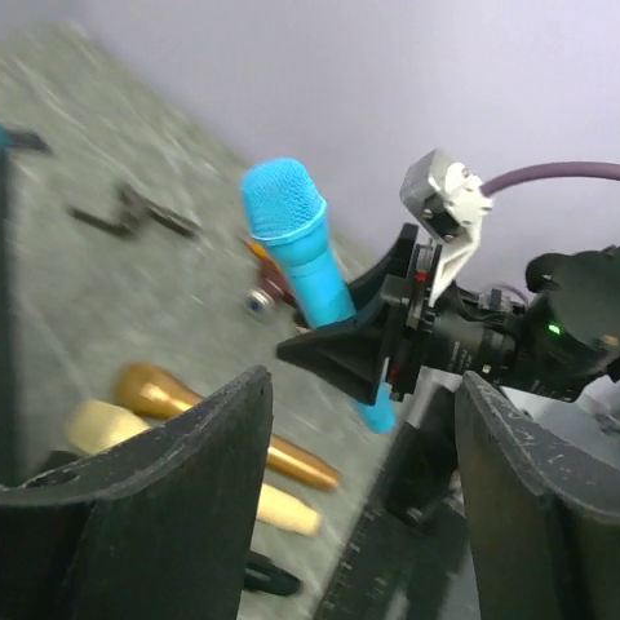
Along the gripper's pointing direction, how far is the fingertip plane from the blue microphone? 14.8 cm
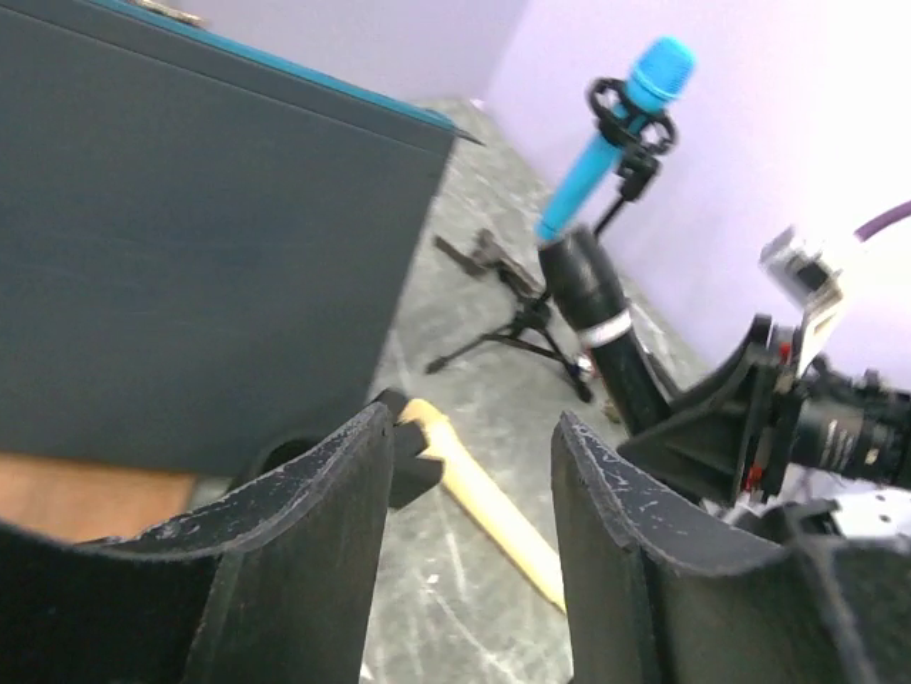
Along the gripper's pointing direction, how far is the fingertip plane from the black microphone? 18.9 cm
